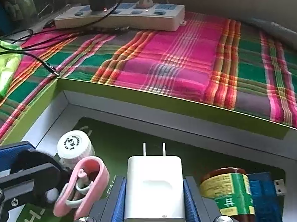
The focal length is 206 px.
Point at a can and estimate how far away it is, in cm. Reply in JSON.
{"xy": [228, 190], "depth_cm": 10.4}
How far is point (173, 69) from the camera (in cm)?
22.2
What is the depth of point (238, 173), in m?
0.11
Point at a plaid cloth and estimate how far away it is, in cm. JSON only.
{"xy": [173, 64], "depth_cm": 23.7}
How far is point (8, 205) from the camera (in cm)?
8.4
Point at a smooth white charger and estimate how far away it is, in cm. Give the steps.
Pixel: (155, 190)
Edge pixels: (126, 184), (183, 187)
Size in pixels = √((183 - 126)² + (187 - 184)²) = 57 px
Real size ≈ 3.1 cm
Depth = focal length × real size / size in pixels = 206 × 3.1 / 57 = 11.2 cm
